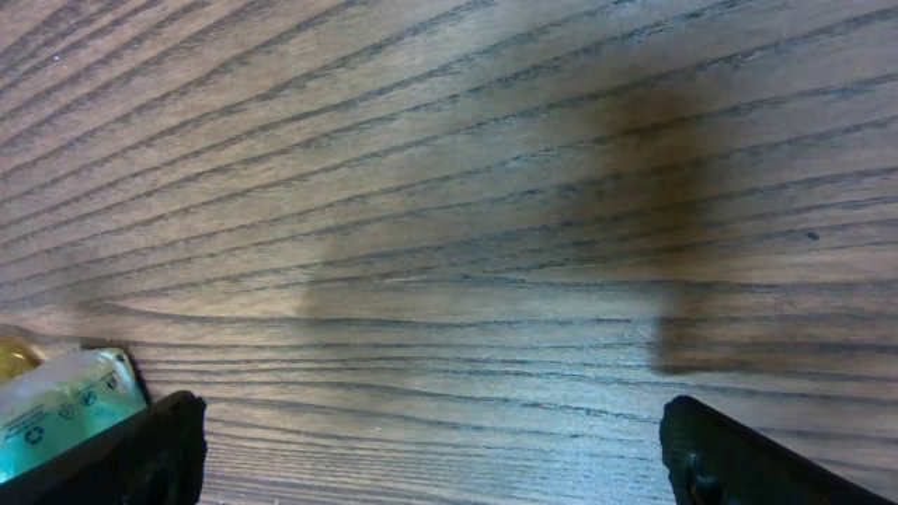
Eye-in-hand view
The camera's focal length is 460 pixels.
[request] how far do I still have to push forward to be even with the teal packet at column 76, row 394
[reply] 3.9cm
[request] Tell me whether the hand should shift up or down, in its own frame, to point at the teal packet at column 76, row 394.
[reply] down
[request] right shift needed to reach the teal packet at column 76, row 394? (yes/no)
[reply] no
